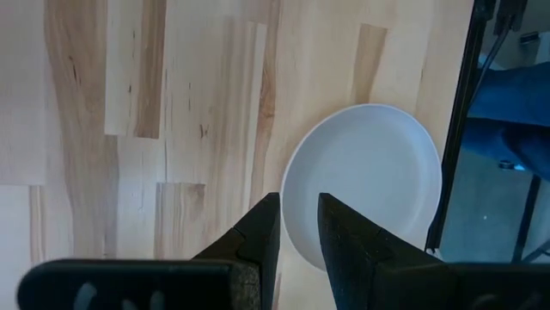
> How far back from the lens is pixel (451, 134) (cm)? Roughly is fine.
approx. 33 cm
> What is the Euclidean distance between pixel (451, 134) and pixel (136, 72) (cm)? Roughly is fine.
approx. 34 cm
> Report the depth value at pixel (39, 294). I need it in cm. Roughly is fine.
approx. 4 cm
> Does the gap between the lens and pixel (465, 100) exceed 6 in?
yes
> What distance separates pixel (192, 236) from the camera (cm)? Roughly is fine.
approx. 27 cm
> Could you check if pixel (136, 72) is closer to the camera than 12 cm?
no
